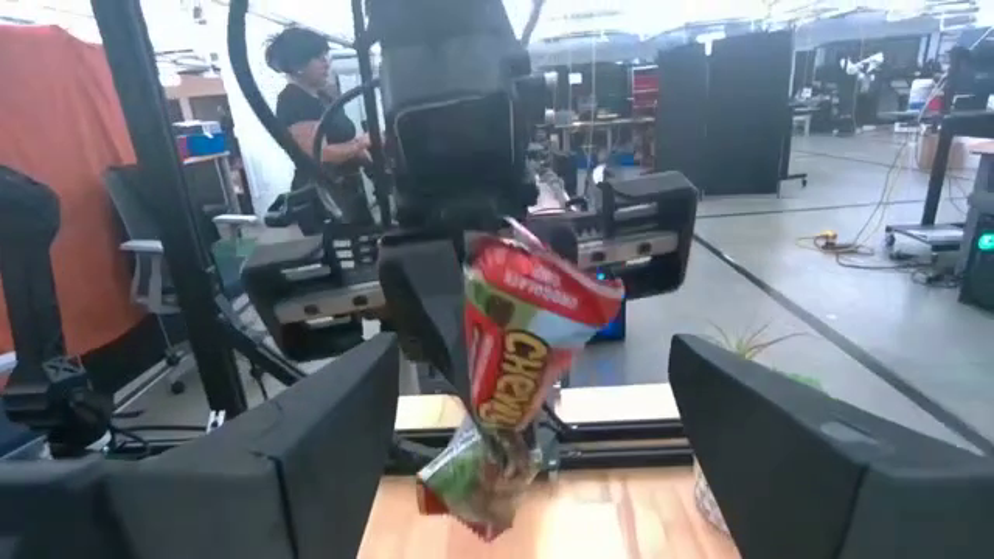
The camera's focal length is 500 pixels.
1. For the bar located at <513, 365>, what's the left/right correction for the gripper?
0.6 cm to the left
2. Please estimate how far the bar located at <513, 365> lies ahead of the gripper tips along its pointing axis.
about 2.2 cm
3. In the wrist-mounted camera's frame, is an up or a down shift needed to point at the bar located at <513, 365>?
down
